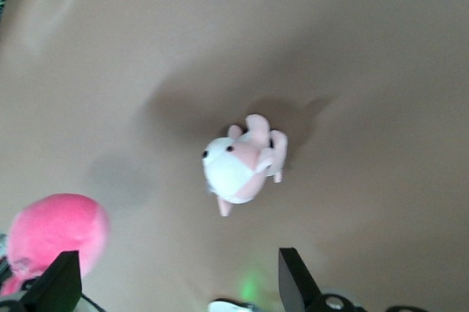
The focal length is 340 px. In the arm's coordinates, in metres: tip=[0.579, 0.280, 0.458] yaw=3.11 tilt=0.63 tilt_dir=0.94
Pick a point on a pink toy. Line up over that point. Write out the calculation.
Pink toy: at (240, 160)
Spot straight below the gripper: (306, 8)
Offset right in the image ≈ -0.051 m
Offset up in the image ≈ -0.211 m
Image right, in the arm's axes = (cos(yaw), sin(yaw)) = (cos(3.11), sin(3.11)) = (-1.000, 0.032)
Image up, in the arm's axes = (-sin(yaw), cos(yaw)) = (-0.032, -1.000)
Move = offset right × image right + offset up × image up = -0.051 × (-1.000, 0.032) + (-0.211) × (-0.032, -1.000) = (0.058, 0.209) m
New position = tip + move = (0.579, 0.280) + (0.058, 0.209) = (0.637, 0.489) m
Distance to move = √(0.058² + 0.209²) = 0.217 m
Lined up before moving (within 0.02 m)? 0.217 ≥ 0.02, so no
